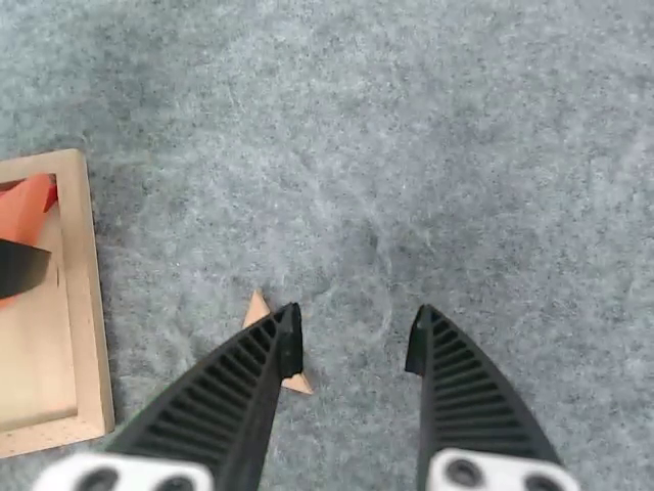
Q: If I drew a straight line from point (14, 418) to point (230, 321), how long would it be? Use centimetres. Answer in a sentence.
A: The estimated distance from point (230, 321) to point (14, 418) is 9.3 centimetres.
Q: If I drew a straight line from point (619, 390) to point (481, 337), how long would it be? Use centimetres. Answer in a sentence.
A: The estimated distance from point (481, 337) to point (619, 390) is 6.2 centimetres.
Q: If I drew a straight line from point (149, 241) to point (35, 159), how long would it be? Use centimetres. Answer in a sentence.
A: The estimated distance from point (35, 159) to point (149, 241) is 6.0 centimetres.
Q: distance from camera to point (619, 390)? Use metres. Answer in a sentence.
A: From where the picture was taken, point (619, 390) is about 0.196 metres away.
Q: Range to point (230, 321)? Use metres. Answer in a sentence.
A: From the viewpoint of this photo, point (230, 321) is 0.197 metres away.
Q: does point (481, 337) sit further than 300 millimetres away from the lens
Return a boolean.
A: False
